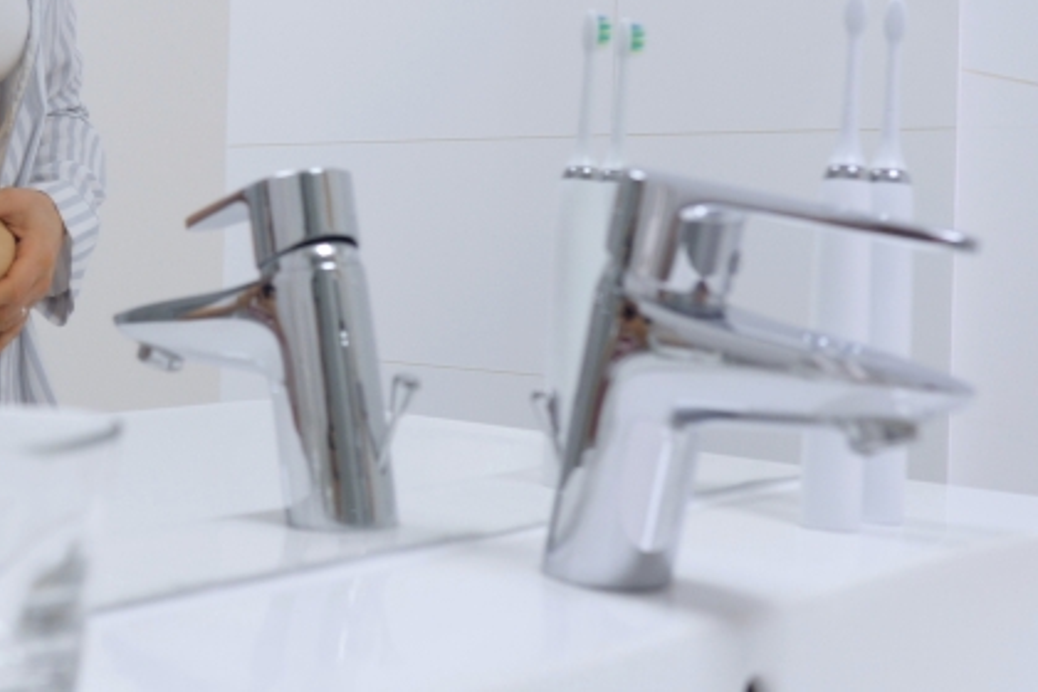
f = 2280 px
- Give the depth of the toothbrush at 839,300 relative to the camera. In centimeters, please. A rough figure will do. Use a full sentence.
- The distance between the lens and the toothbrush at 839,300 is 95 centimeters.
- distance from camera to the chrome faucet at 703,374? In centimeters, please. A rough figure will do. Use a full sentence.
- The chrome faucet at 703,374 has a depth from the camera of 77 centimeters.
